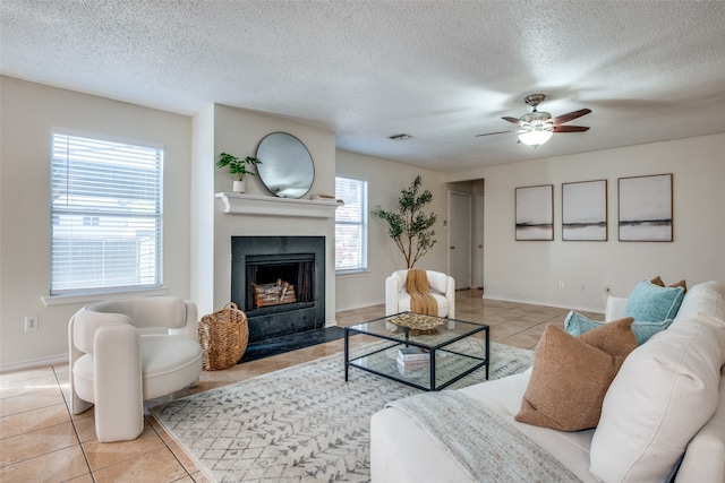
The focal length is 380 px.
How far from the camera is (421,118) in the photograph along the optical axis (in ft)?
13.7

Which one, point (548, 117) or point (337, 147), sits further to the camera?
point (337, 147)

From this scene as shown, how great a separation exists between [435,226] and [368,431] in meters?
5.46

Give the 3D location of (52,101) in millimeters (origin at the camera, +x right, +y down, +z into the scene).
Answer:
(-2765, -1253, 3371)

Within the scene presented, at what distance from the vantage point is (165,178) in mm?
4055

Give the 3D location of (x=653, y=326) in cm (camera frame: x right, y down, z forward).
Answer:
(120, 35, 157)

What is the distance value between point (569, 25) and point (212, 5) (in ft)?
7.09

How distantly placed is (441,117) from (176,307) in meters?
3.18

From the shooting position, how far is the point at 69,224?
11.4 ft

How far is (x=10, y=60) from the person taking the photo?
9.42 ft

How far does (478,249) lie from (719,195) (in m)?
4.08

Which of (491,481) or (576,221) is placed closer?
(491,481)

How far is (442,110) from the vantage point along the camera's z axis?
3.90m

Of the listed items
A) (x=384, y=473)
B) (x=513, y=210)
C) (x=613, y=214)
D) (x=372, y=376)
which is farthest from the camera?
(x=513, y=210)

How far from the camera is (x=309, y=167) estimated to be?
4.47 m

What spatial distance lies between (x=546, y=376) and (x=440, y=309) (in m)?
2.61

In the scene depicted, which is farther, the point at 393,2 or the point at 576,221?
the point at 576,221

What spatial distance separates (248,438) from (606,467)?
5.76 feet

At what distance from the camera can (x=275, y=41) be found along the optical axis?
257 cm

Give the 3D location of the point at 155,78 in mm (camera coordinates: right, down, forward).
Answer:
(-1743, -1375, 3186)

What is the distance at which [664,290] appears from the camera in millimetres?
2227

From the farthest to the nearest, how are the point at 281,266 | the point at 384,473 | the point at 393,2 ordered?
the point at 281,266 → the point at 393,2 → the point at 384,473

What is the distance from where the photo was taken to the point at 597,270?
5.66 m
